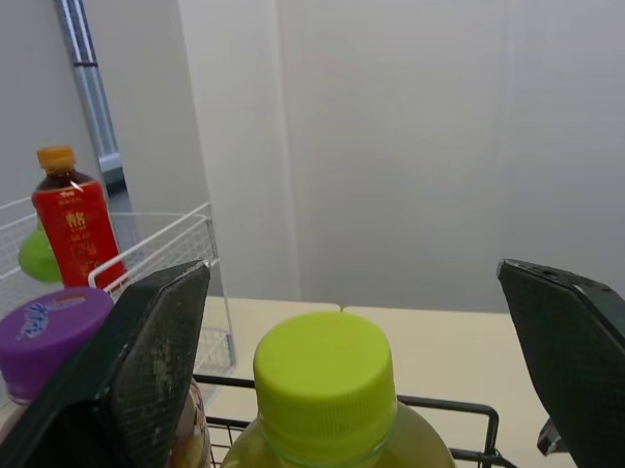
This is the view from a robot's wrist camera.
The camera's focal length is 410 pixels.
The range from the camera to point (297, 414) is eight centimetres.
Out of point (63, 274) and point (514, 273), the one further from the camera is point (63, 274).
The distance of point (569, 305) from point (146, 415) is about seven centimetres.
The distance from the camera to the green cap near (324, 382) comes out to eight centimetres.
